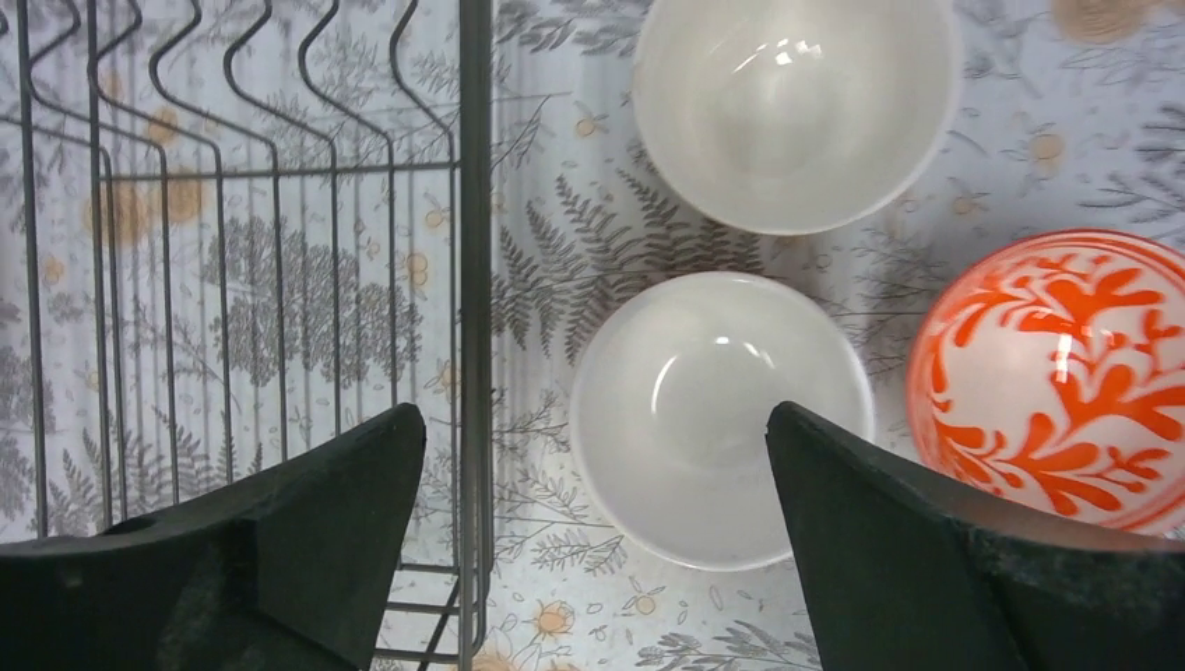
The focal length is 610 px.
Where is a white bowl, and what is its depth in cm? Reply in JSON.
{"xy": [718, 411], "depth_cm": 28.9}
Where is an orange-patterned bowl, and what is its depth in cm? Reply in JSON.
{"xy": [1055, 379], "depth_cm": 25.4}
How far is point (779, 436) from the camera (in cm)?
14.2
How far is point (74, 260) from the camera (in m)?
0.34
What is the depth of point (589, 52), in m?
0.29
